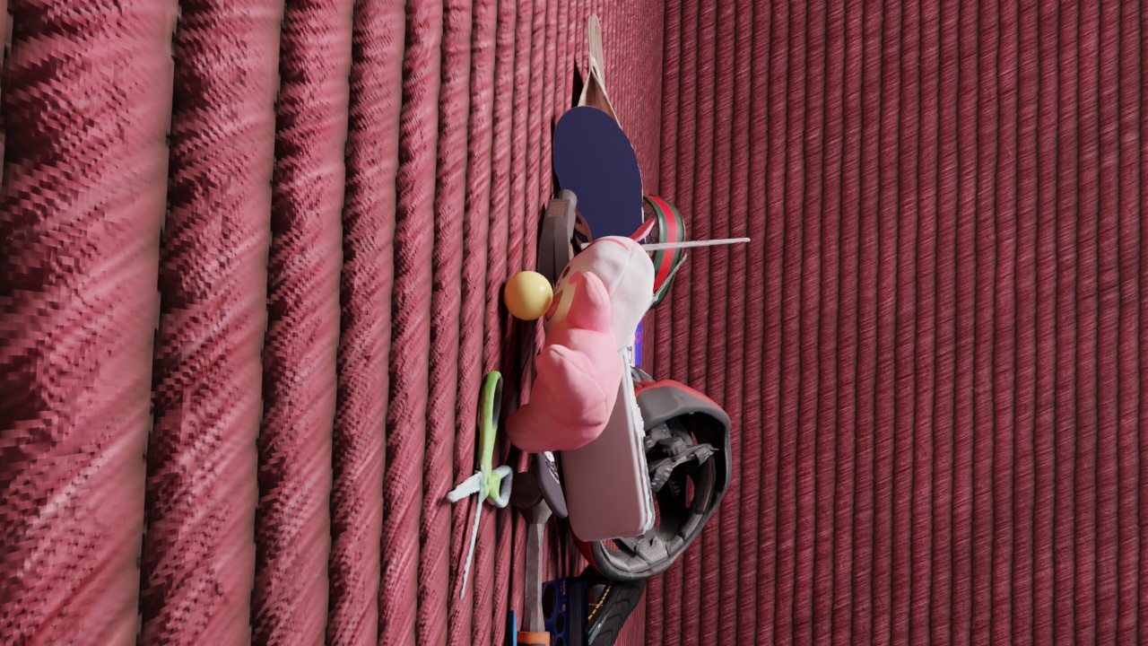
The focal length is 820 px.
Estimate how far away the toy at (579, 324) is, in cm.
70.9
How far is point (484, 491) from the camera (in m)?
0.592
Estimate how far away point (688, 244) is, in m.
0.884
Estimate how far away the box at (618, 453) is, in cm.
79.7
